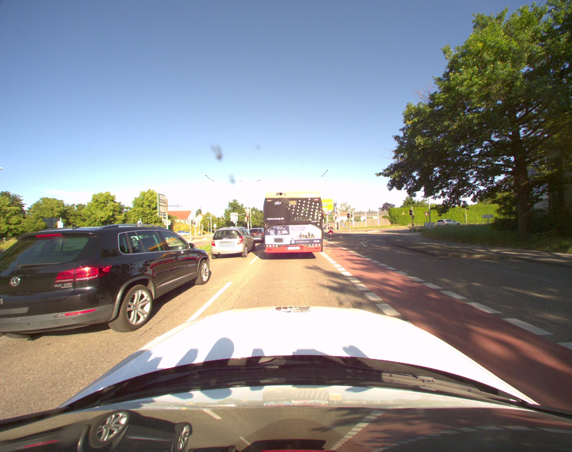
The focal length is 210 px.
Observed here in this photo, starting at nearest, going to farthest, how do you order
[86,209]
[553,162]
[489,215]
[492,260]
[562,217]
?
[492,260] → [562,217] → [553,162] → [489,215] → [86,209]

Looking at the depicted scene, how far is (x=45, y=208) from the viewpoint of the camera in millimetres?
53943

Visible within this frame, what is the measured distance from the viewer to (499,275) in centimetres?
626

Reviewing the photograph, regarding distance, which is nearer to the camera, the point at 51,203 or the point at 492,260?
the point at 492,260

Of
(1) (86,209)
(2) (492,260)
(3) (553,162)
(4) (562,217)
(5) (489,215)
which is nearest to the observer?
(2) (492,260)

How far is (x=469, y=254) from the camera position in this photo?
9300 mm

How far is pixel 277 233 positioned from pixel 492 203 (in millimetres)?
17062

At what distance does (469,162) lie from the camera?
11335 millimetres

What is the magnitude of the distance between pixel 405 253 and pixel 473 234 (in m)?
5.65

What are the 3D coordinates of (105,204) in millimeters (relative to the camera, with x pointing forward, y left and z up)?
(55195, 47657, 5223)

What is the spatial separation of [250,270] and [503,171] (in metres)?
15.4

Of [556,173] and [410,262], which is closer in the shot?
[410,262]

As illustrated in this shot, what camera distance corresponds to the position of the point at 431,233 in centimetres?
1835

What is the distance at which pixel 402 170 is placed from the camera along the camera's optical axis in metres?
12.6

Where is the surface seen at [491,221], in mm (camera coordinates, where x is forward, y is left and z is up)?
(15119, -14225, 203)

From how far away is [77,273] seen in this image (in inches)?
112

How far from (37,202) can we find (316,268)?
96.2 m

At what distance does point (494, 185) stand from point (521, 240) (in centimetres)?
691

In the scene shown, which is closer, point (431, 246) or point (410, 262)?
point (410, 262)

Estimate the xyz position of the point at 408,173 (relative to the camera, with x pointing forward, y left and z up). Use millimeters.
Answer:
(13145, -7277, 3103)

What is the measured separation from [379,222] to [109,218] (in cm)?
7396

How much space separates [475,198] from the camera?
1624cm

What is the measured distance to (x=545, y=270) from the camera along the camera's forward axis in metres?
6.50
